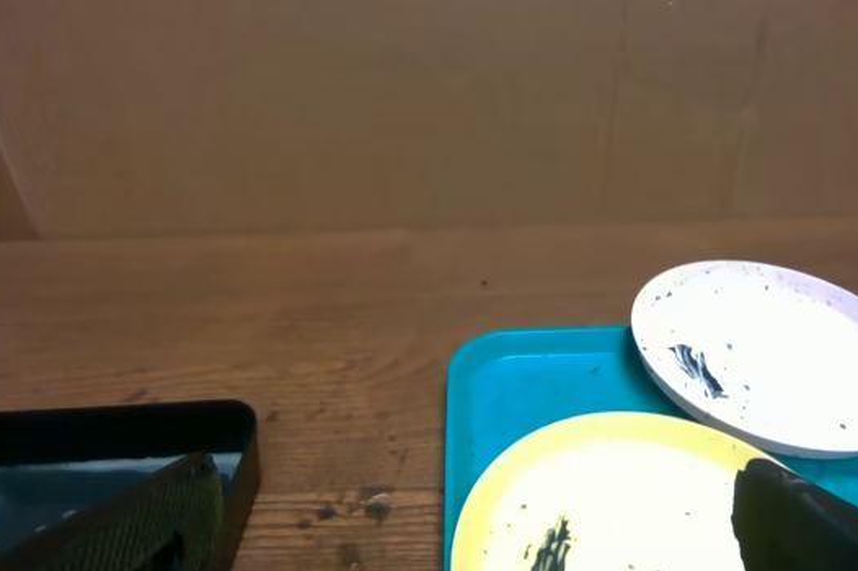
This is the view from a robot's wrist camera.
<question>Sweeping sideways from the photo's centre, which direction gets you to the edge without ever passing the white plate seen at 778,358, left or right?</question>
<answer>left</answer>
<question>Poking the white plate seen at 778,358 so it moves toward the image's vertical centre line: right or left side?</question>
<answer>right</answer>
